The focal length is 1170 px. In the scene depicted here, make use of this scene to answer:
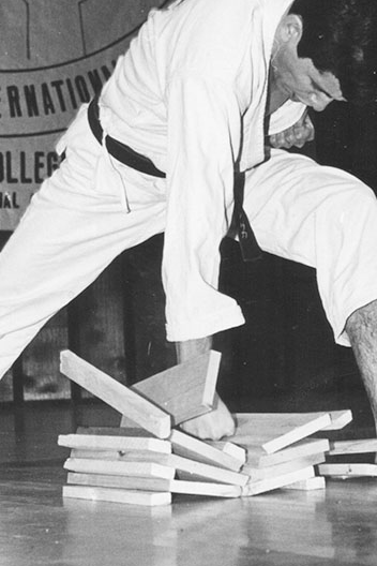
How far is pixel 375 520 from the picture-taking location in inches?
72.1

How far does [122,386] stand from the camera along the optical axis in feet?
7.44

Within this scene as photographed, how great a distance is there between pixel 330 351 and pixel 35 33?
8.01 ft

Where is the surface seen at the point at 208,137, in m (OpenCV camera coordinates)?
(0.04, -0.27, 2.17)

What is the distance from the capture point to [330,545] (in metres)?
1.62

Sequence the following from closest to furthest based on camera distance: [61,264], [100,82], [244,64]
[244,64]
[61,264]
[100,82]

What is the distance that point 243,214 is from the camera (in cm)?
251

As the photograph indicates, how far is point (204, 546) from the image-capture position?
1662mm

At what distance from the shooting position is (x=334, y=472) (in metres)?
2.38

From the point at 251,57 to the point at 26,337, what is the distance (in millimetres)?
887

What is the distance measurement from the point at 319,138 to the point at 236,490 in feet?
14.5

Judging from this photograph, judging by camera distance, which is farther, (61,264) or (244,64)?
(61,264)

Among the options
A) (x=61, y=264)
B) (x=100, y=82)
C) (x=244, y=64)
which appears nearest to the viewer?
(x=244, y=64)

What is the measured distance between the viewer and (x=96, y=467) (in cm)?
231

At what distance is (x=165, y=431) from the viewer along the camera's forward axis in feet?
6.97

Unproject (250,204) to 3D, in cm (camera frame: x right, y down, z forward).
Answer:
(13, -17, 253)

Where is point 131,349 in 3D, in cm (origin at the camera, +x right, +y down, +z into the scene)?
(-30, 35, 615)

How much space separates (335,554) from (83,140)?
137 centimetres

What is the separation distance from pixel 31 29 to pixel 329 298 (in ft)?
10.2

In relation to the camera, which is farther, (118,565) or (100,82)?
(100,82)

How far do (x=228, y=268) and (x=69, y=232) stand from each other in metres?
3.76

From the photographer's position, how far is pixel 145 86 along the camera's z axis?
8.19 feet

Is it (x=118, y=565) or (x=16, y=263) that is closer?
(x=118, y=565)
